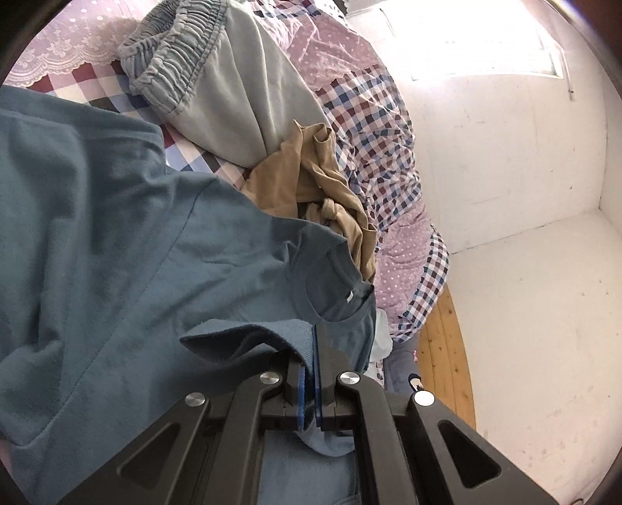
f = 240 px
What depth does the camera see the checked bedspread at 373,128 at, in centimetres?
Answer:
Roughly 58.7cm
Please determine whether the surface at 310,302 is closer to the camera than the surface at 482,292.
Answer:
Yes
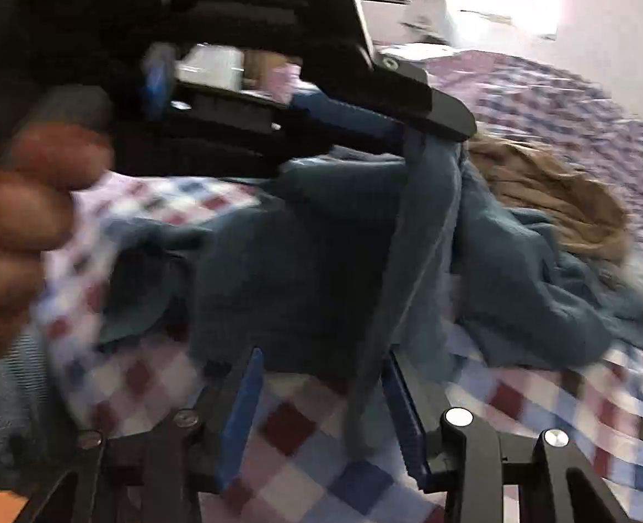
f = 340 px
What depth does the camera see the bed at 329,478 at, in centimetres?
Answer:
Roughly 14.2cm
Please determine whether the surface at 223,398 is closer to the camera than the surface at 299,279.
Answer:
Yes
